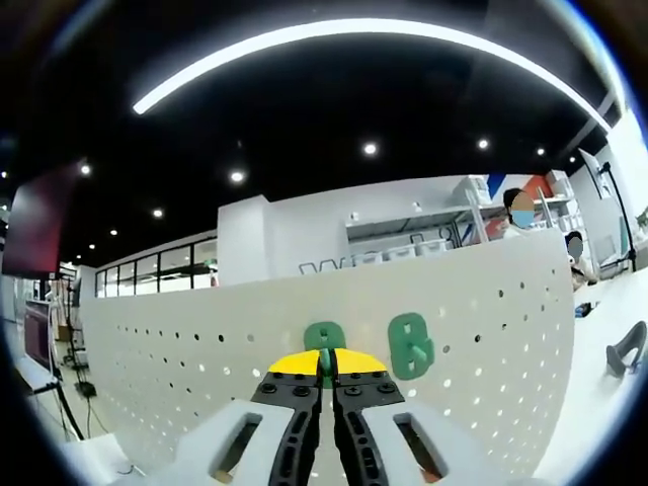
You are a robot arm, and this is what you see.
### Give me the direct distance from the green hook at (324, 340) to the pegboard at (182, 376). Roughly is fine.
It's about 14 cm.

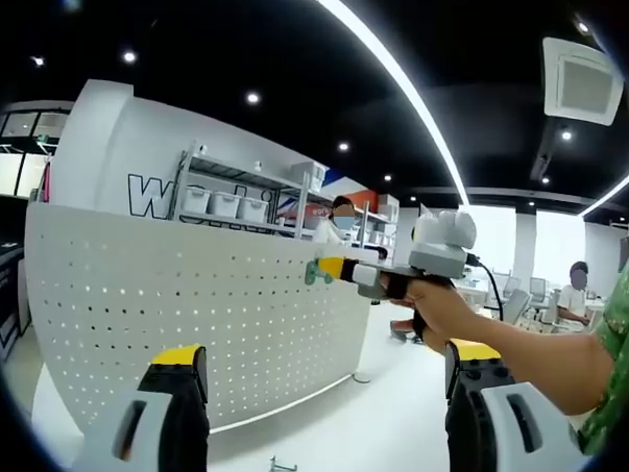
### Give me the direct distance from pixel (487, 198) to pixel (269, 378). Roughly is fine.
It's about 636 cm.

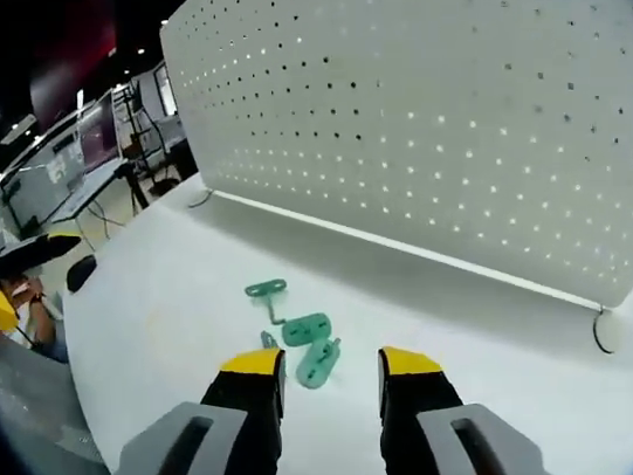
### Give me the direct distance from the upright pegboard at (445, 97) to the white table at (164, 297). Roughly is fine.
It's about 37 cm.

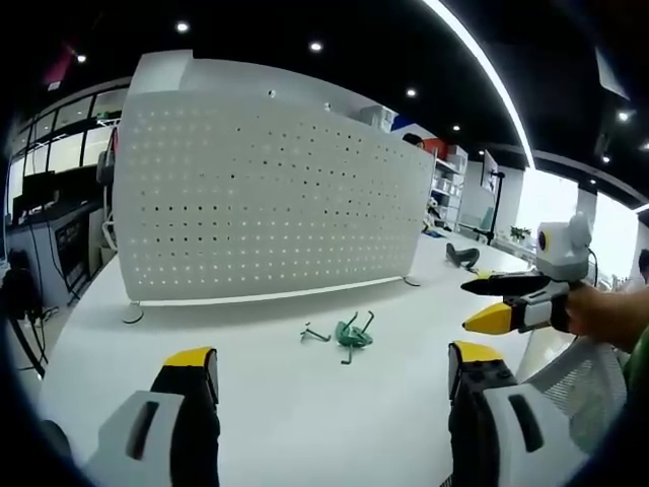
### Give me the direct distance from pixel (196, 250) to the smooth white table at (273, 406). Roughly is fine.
It's about 27 cm.

